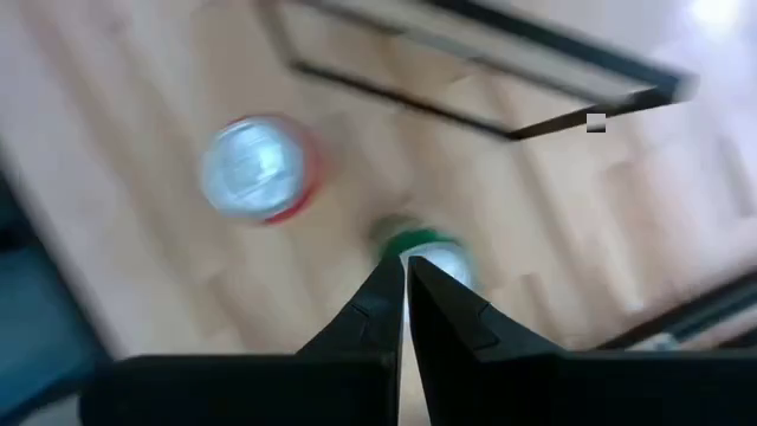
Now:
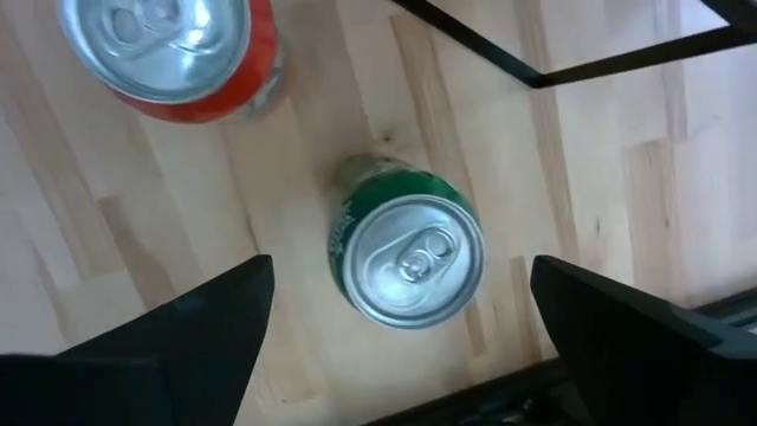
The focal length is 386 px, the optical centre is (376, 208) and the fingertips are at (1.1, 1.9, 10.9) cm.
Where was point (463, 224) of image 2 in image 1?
[461, 257]
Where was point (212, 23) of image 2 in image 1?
[284, 165]
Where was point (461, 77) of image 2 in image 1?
[452, 145]
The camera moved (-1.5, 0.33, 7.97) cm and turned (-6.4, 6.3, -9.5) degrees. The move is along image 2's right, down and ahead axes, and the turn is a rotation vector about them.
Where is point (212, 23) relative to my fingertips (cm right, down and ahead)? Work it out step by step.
In image 1: (284, 165)
Lens distortion: small
With the camera's turn undone = (284, 165) rotated by (6.4, -6.3, 9.5) degrees = (248, 99)
Parallax in y = 99 − 23 = 76 px
Pixels from centre = 99 − 208 = -109 px
Depth = (focal length × move down − pixels from centre × move ahead) / parallax = (386 × 0.33 − (-109) × 7.97) / 76 = (127.38 − (-868.73)) / 76 = 996.11 / 76 = 13.1 cm
Right of the camera = (x − centre x) × depth / focal length = (212 − 376) × 13.1 / 386 = -5.6 cm
Down from the camera = (y − centre y) × depth / focal length = (23 − 208) × 13.1 / 386 = -6.3 cm
Offset = (right, down, depth) − fingertips = (-5.6, -6.3, 13.1) − (1.1, 1.9, 10.9) = (-6.7, -8.2, 2.2) cm
Between the fingers? no
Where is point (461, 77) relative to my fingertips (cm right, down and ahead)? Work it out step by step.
In image 1: (452, 145)
Lens distortion: small
With the camera's turn undone = (452, 145) rotated by (6.4, -6.3, 9.5) degrees = (423, 111)
Parallax in x = 423 − 461 = -38 px
Pixels from centre = 423 − 376 = 47 px
Depth = (focal length × move right − pixels from centre × move ahead) / parallax = (386 × (-1.5) − 47 × 7.97) / (-38) = (-579 − 374.59) / (-38) = -953.59 / (-38) = 25.1 cm
Right of the camera = (x − centre x) × depth / focal length = (461 − 376) × 25.1 / 386 = 5.5 cm
Down from the camera = (y − centre y) × depth / focal length = (77 − 208) × 25.1 / 386 = -8.5 cm
Offset = (right, down, depth) − fingertips = (5.5, -8.5, 25.1) − (1.1, 1.9, 10.9) = (4.4, -10.4, 14.2) cm
Between the fingers? no
